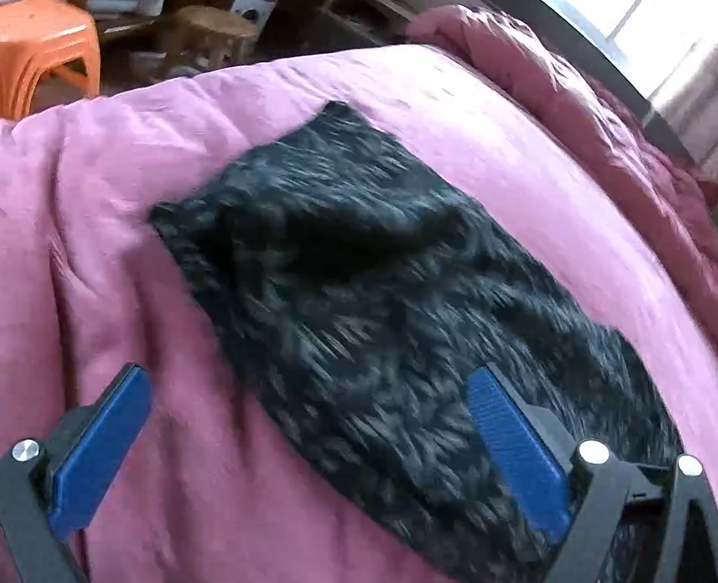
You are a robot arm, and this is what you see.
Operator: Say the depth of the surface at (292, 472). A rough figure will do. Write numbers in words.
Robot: One hundred twenty-six millimetres
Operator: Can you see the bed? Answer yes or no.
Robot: Yes
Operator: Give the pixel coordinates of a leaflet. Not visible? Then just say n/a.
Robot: n/a
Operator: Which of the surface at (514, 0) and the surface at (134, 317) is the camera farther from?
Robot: The surface at (514, 0)
